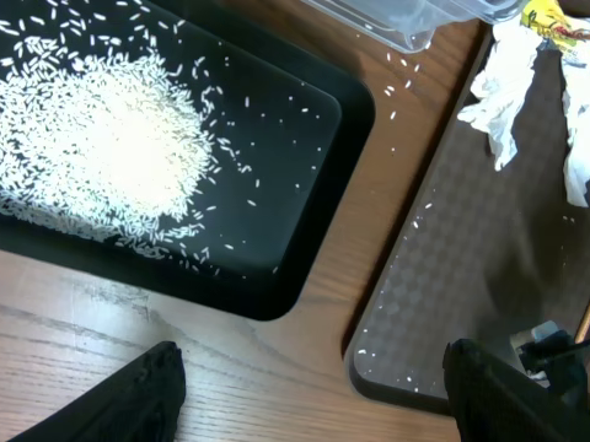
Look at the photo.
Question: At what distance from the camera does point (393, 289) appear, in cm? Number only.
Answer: 36.0

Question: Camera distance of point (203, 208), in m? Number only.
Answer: 0.302

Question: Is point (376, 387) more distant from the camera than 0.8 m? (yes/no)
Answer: no

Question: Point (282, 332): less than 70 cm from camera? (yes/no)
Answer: yes

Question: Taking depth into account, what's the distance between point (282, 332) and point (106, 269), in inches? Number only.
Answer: 5.9

